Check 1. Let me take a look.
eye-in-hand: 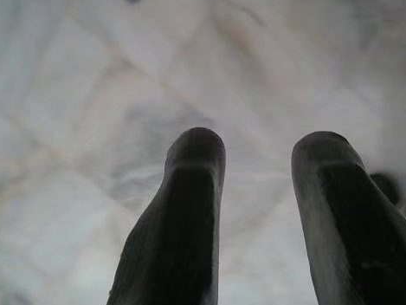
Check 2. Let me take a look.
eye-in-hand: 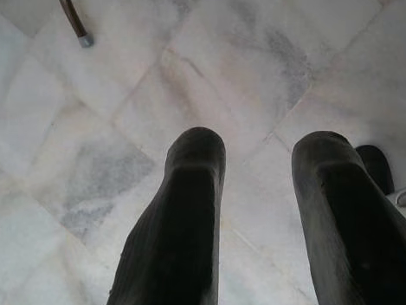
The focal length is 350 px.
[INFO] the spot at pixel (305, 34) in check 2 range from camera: 610 mm
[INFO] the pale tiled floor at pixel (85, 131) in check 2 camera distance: 758 mm
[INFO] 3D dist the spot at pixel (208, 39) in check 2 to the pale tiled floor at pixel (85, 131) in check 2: 317 mm
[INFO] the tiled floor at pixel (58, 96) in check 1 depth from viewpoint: 765 mm
